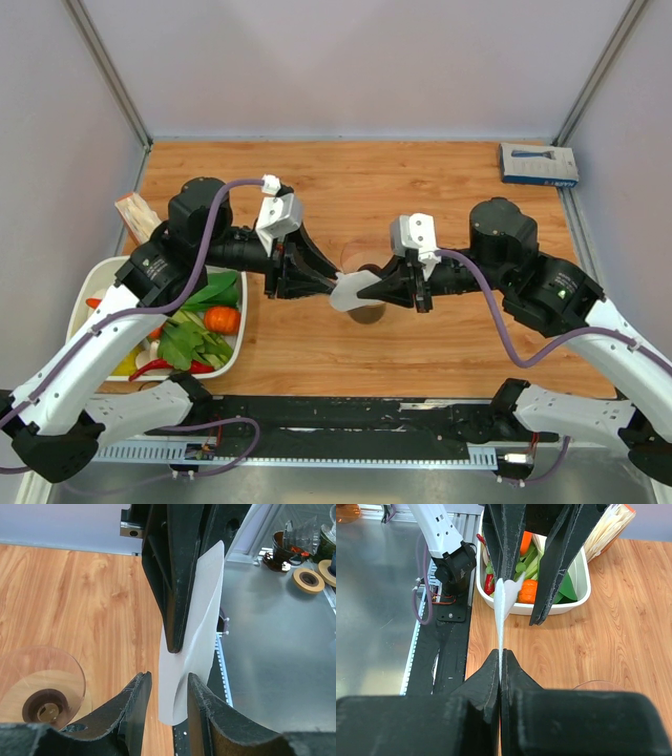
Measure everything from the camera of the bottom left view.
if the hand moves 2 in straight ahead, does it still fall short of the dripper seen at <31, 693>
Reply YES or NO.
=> YES
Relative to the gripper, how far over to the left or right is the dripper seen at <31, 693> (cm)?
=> 18.9 cm left
